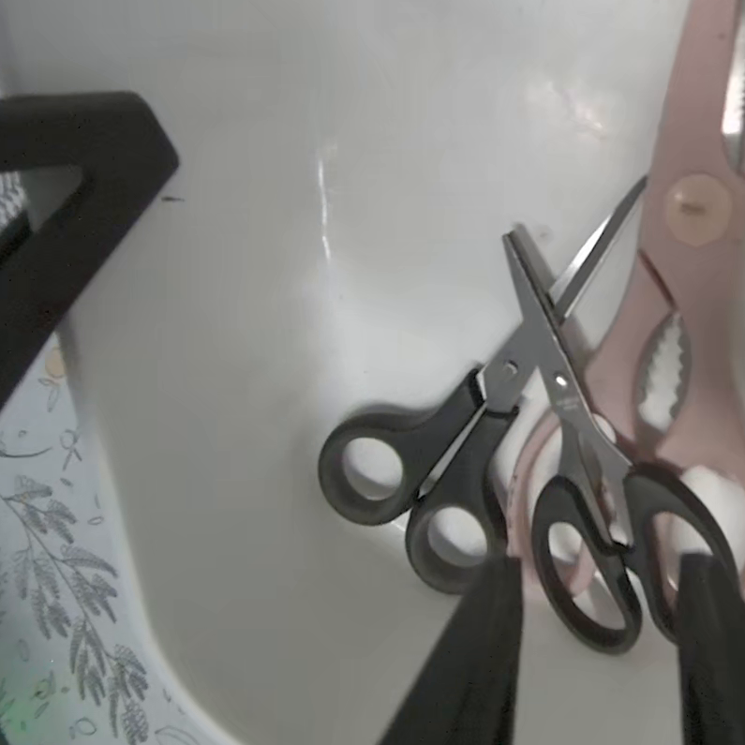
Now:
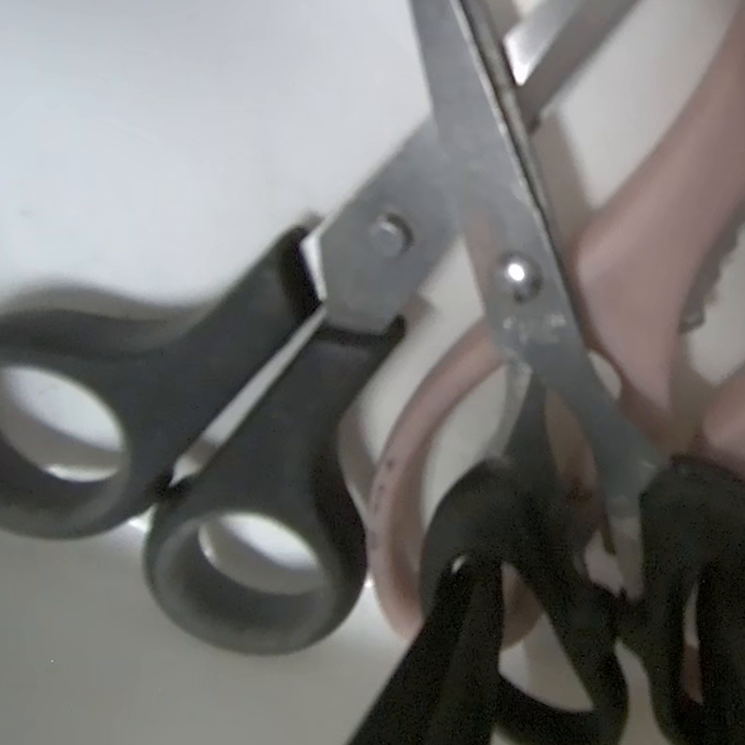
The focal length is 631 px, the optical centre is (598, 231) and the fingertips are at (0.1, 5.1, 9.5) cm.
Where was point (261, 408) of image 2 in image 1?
[459, 452]
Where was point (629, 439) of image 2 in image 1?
[615, 455]
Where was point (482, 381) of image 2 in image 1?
[552, 435]
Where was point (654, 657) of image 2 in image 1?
[643, 575]
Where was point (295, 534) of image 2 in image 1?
[474, 517]
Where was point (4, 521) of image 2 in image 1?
[350, 517]
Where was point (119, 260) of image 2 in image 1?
[400, 391]
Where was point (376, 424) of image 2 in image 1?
[509, 458]
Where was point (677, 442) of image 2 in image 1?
[640, 457]
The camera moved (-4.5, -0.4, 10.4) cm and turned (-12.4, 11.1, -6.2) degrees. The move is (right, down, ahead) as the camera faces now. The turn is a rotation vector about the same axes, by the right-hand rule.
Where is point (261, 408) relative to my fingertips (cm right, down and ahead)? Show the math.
Same point in image 1: (459, 452)
Lens distortion: small, but non-square pixels can throw off triangulation
Depth by eye ≈ 9.0 cm
Right of the camera ≈ -4.8 cm
Down from the camera ≈ 2.3 cm
From the fingertips = (right, down, depth) − fingertips = (-4.8, 2.3, 9.0) − (0.1, 5.1, 9.5) = (-4.9, -2.8, -0.5) cm
Between the fingers? no
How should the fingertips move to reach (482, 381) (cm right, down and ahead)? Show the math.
Same point in image 1: (552, 435)
Lens distortion: small
With the camera's turn undone = (552, 435) rotated by (12.4, -11.1, 6.2) degrees = (416, 284)
Disparity in y = 284 − 381 = -97 px
Pixels from centre = 284 − 231 = 53 px
Depth = (focal length × move down − pixels from centre × move ahead) / disparity = (631 × (-0.4) − 53 × 10.4) / (-97) = (-252.4 − 551.2) / (-97) = -803.6 / (-97) = 8.3 cm
Right of the camera ≈ -1.5 cm
Down from the camera ≈ 1.8 cm
From the fingertips = (right, down, depth) − fingertips = (-1.5, 1.8, 8.3) − (0.1, 5.1, 9.5) = (-1.6, -3.3, -1.2) cm
Between the fingers? no
